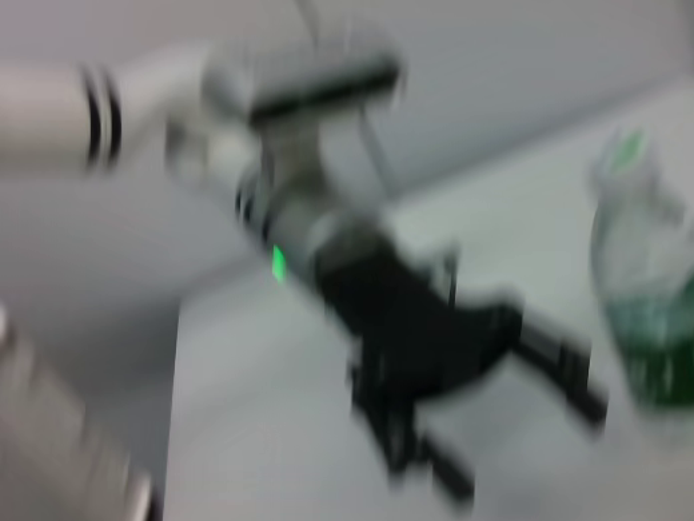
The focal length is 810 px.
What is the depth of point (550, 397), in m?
0.499
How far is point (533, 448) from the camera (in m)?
0.468
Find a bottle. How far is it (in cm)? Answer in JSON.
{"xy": [650, 255], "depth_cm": 37.8}
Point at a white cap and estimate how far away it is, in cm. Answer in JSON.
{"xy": [623, 168], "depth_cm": 36.1}
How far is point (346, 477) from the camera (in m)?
0.502
